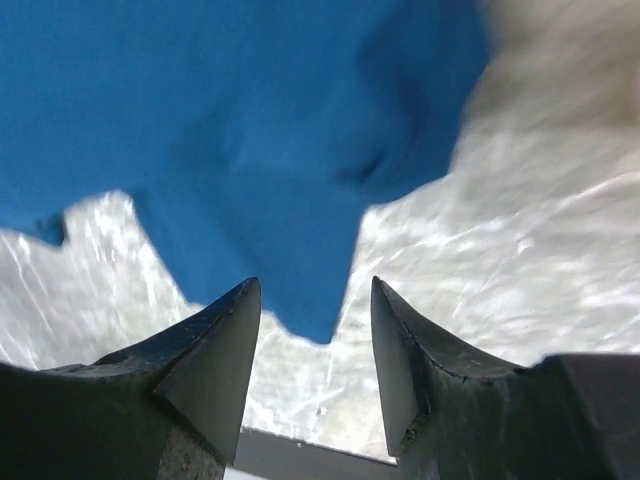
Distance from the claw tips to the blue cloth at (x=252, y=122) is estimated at 0.098m.
